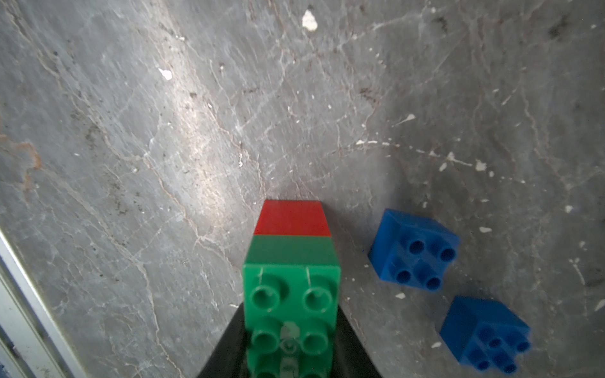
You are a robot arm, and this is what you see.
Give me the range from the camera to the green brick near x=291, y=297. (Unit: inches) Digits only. 2.6
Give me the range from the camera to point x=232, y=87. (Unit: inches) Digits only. 4.2
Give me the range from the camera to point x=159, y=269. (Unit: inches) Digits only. 5.2
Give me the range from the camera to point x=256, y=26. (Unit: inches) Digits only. 3.9
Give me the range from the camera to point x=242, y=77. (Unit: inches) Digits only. 4.1
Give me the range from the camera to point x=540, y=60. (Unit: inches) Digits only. 4.3
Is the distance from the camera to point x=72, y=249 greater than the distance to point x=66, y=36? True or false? true
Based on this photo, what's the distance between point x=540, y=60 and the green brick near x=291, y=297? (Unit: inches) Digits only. 5.9
